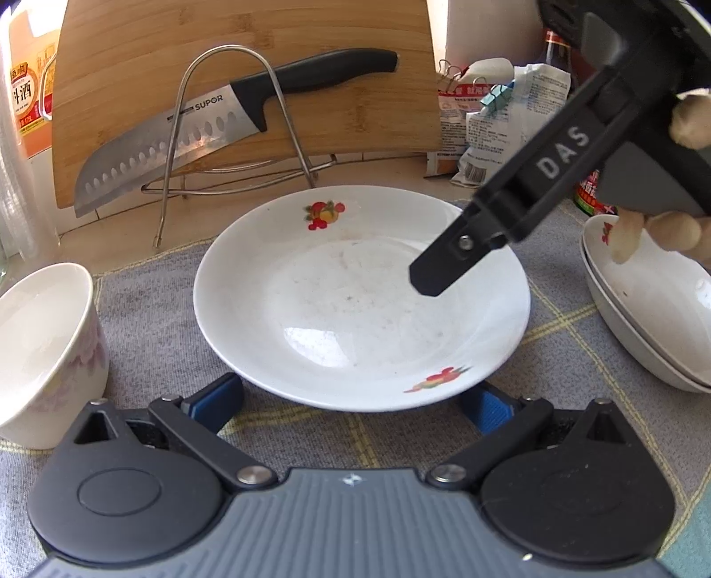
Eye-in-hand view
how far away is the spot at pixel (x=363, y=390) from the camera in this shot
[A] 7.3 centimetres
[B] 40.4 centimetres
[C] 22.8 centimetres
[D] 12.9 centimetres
D
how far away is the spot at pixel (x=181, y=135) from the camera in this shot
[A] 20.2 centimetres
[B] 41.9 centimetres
A
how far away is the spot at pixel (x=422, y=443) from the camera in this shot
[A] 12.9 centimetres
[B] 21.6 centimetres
A
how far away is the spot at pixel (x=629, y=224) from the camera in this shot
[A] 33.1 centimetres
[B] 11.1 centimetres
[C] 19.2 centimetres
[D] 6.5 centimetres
B
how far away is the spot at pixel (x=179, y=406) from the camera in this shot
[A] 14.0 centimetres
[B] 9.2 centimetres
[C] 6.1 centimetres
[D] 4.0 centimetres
B
